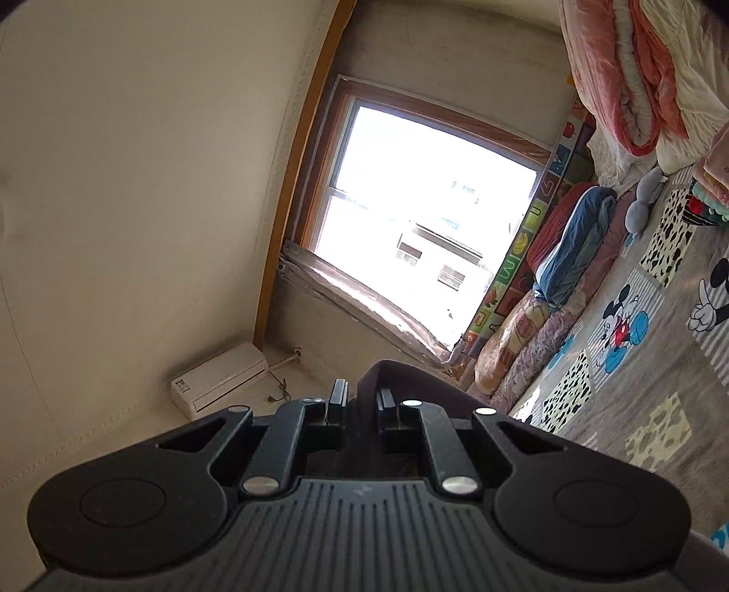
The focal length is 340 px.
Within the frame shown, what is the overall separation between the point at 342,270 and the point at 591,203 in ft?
5.58

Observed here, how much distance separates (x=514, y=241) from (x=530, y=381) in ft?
2.47

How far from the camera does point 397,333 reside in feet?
6.92

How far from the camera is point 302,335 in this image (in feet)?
9.27

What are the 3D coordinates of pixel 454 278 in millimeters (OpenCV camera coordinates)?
(586, -178, 2067)

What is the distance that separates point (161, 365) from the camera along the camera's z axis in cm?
211.8

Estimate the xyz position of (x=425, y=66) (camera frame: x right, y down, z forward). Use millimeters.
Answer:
(381, -1423, 1610)

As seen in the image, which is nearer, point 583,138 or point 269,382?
point 583,138

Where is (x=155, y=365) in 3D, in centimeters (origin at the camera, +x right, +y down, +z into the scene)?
(-145.5, 41.1, 206.5)

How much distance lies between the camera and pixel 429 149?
191.6cm

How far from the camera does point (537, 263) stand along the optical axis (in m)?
1.49

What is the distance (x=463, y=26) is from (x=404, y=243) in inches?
58.21

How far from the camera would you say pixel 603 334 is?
2.733ft

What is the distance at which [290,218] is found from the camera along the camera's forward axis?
8.097ft

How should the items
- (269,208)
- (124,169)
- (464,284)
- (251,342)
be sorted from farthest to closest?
(251,342), (269,208), (464,284), (124,169)

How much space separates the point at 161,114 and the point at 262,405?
6.876ft

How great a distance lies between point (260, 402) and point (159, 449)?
2621 millimetres

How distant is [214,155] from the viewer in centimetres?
166.6

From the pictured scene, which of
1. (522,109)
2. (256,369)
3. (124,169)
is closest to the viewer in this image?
(124,169)

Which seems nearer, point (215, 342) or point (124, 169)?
point (124, 169)

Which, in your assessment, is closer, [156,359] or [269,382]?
[156,359]

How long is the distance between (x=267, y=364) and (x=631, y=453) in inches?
102.69

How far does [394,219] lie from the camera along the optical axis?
7.124 feet
